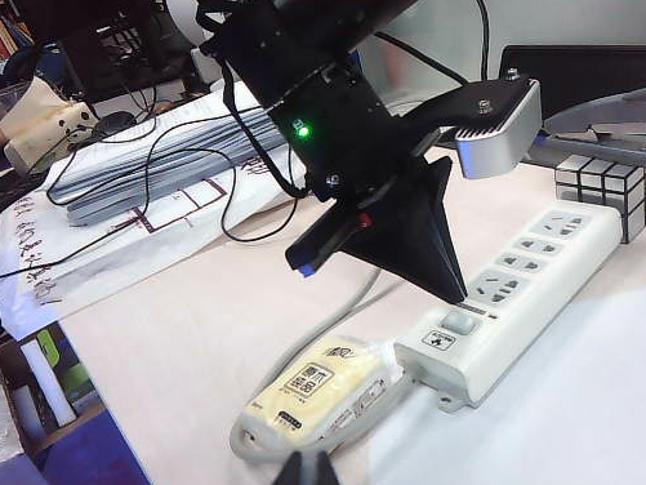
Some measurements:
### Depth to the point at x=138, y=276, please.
It's roughly 630 millimeters from the lens.

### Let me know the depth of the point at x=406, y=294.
Roughly 460 millimeters.

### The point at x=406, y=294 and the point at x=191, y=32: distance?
I get 776 millimeters.

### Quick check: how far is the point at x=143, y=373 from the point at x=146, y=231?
Looks like 223 millimeters.

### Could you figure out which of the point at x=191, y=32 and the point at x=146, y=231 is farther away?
The point at x=191, y=32 sits farther back.

